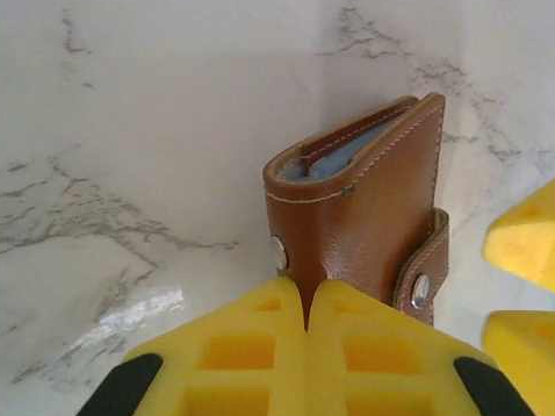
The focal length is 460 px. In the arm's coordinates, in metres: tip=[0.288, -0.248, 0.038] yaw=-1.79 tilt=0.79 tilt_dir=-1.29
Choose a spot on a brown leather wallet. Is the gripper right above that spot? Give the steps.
Brown leather wallet: pixel (354, 220)
Going straight down, the gripper lands at: (236, 269)
Offset right in the image ≈ 0.009 m
Offset up in the image ≈ 0.018 m
Image right, in the arm's axes = (cos(yaw), sin(yaw)) = (cos(-1.79), sin(-1.79)) = (-0.217, -0.976)
Image up, in the arm's axes = (-sin(yaw), cos(yaw)) = (0.976, -0.217)
Move = offset right · image right + offset up · image up = 0.009 · (-0.217, -0.976) + 0.018 · (0.976, -0.217) = (0.016, -0.013) m
Goal = tip + move = (0.288, -0.248) + (0.016, -0.013) = (0.304, -0.261) m
Length of the move = √(0.016² + (-0.013)²) = 0.021 m
Lined up (within 0.02 m)? 0.021 ≥ 0.02, so no
